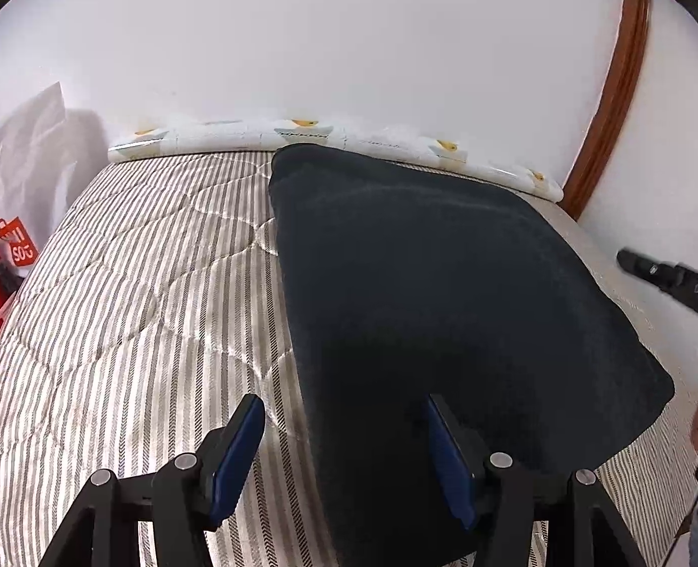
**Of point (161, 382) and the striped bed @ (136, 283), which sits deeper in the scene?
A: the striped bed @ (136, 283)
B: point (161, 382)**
A: the striped bed @ (136, 283)

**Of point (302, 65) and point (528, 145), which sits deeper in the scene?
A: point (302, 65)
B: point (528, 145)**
B: point (528, 145)

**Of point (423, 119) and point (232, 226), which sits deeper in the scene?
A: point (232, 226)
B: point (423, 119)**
B: point (423, 119)

